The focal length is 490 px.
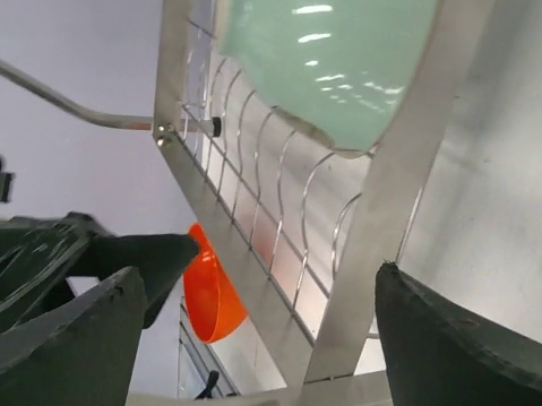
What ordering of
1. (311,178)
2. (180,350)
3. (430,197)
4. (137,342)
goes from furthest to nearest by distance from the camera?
1. (180,350)
2. (311,178)
3. (430,197)
4. (137,342)

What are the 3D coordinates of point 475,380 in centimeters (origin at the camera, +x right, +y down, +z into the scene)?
(3.4, 2.9, 7.9)

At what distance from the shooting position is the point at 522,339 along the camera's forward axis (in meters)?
0.090

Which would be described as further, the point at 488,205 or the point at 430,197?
the point at 430,197

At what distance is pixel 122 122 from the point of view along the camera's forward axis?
19.97 inches

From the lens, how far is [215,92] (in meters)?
0.505

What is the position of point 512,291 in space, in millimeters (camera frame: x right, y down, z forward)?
(108, 40, 219)

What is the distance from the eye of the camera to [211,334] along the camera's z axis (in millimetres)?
450

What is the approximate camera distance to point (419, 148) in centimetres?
19.2

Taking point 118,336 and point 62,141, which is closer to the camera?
point 118,336

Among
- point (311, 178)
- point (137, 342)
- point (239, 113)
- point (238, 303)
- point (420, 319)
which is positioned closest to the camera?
point (420, 319)

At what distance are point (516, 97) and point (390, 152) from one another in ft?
0.238

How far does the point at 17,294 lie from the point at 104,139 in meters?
0.411

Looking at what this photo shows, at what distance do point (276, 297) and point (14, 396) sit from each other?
25.4cm

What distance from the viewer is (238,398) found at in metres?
0.212

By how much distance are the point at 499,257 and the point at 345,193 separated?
0.123m

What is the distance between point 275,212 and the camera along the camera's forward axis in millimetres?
421

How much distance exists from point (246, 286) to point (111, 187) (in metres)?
0.368

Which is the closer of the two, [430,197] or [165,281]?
[430,197]

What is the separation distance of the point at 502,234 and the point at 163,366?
644 mm

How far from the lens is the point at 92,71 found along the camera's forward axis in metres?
0.582

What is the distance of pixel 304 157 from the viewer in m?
0.376

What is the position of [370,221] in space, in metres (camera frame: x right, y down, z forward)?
(0.041, 0.008, 0.201)
